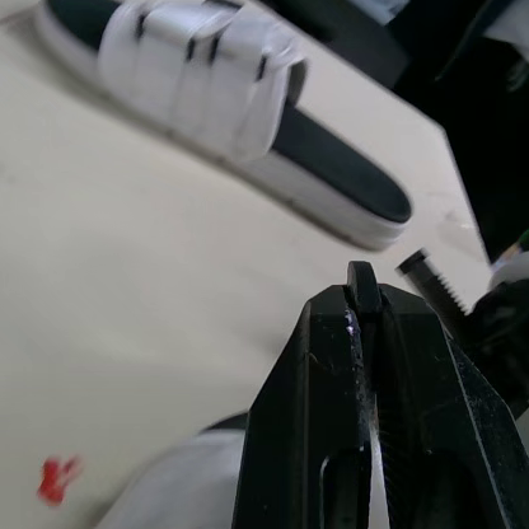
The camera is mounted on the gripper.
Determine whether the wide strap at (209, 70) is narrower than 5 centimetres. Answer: No
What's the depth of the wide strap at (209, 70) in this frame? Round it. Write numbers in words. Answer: Twenty-seven centimetres
